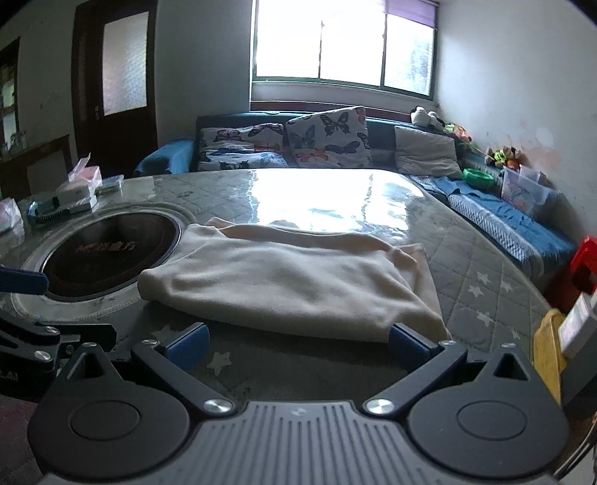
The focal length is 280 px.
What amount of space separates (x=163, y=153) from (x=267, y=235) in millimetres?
1402

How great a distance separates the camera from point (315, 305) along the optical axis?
221 millimetres

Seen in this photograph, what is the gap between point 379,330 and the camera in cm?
20.0

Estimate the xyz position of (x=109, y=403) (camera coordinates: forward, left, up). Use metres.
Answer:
(0.048, 0.045, -0.035)

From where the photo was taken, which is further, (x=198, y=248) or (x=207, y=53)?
(x=207, y=53)

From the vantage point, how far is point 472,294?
274 mm

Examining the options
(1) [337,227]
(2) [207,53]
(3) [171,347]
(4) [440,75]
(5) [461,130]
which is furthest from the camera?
(4) [440,75]

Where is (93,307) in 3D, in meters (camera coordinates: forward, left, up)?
(0.230, 0.216, -0.051)

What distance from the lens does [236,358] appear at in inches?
7.97

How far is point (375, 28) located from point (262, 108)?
1644mm

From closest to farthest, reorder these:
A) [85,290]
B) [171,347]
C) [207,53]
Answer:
[171,347] < [85,290] < [207,53]

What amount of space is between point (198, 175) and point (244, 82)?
1.705m

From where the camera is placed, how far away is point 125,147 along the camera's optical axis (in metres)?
2.018

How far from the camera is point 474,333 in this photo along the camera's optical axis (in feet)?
0.739

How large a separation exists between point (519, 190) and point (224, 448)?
212.5cm

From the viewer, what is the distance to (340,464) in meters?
0.040

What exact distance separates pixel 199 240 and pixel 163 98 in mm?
2148

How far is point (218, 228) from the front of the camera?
356 mm

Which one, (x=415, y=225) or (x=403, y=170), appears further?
(x=403, y=170)

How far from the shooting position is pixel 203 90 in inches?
70.04

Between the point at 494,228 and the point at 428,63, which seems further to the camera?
the point at 428,63

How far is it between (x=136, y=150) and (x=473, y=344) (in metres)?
2.675

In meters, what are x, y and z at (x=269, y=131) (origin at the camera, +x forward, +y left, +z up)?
(1.846, 0.214, 0.915)
